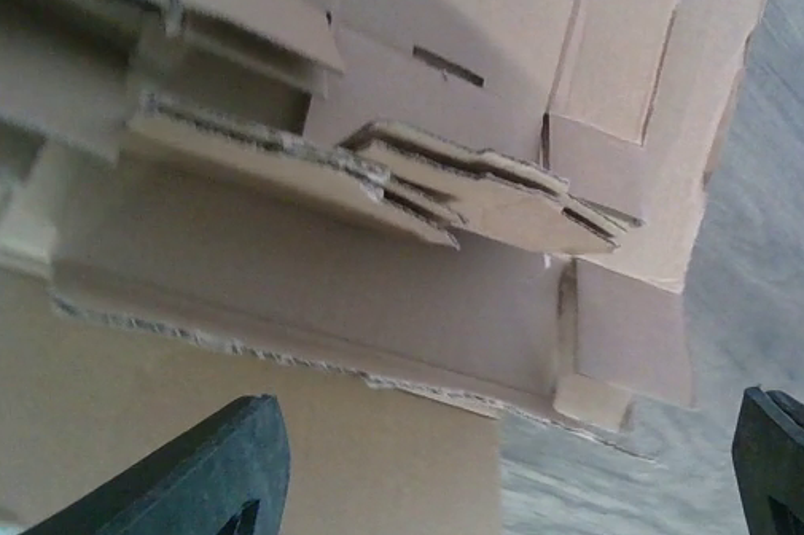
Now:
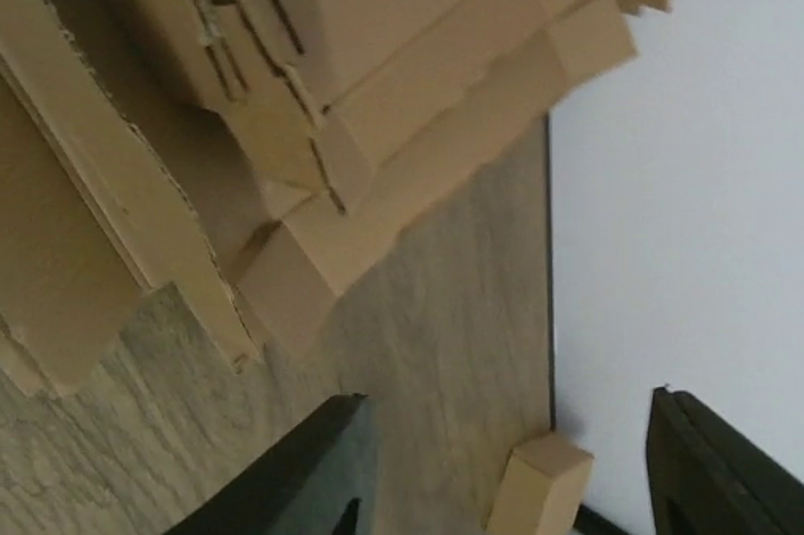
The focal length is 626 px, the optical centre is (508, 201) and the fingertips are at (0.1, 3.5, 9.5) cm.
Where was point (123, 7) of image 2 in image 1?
[288, 195]
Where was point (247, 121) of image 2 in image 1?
[478, 218]
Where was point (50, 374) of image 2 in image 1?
out of view
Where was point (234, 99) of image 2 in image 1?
[450, 220]
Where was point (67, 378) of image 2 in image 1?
out of view
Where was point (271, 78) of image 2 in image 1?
[473, 182]
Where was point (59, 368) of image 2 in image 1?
out of view
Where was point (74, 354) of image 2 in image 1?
out of view
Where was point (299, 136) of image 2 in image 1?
[546, 213]
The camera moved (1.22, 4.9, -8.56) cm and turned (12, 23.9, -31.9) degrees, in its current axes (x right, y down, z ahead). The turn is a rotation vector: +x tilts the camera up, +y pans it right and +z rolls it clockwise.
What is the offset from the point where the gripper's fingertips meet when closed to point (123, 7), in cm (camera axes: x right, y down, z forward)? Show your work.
Match in image 1: (288, 195)
Lens distortion: small
With the camera's turn undone = (288, 195) rotated by (-12, -23.9, 31.9) degrees = (-53, 104)
Shift in x = -53 - 123 = -176 px
Pixels from centre = -53 - 508 = -561 px
Depth = (focal length · move right - pixels from centre · move ahead) / shift = (626 · 1.22 - (-561) · (-8.56)) / (-176) = (763.72 - 4802.16) / (-176) = -4038.44 / (-176) = 22.9 cm
Right of the camera ≈ -14.2 cm
Down from the camera ≈ -7.2 cm
From the fingertips = (right, down, depth) - fingertips = (-14.2, -7.2, 22.9) - (0.1, 3.5, 9.5) = (-14.3, -10.7, 13.4) cm
Between the fingers? no
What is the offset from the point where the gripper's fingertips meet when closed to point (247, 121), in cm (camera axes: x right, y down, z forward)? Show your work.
Match in image 1: (478, 218)
Lens distortion: small
With the camera's turn undone = (478, 218) rotated by (-12, -23.9, 31.9) degrees = (159, 256)
Shift in y = 256 - 121 = 135 px
Pixels from centre = 256 - 201 = 55 px
Depth = (focal length · move down - pixels from centre · move ahead) / shift = (626 · 4.9 - 55 · (-8.56)) / 135 = (3067.4 - (-470.8)) / 135 = 3538.2 / 135 = 26.2 cm
Right of the camera = (x - centre x) · depth / focal length = (247 - 508) · 26.2 / 626 = -10.9 cm
Down from the camera = (y - centre y) · depth / focal length = (121 - 201) · 26.2 / 626 = -3.3 cm
From the fingertips = (right, down, depth) - fingertips = (-10.9, -3.3, 26.2) - (0.1, 3.5, 9.5) = (-11.0, -6.8, 16.7) cm
Between the fingers? no
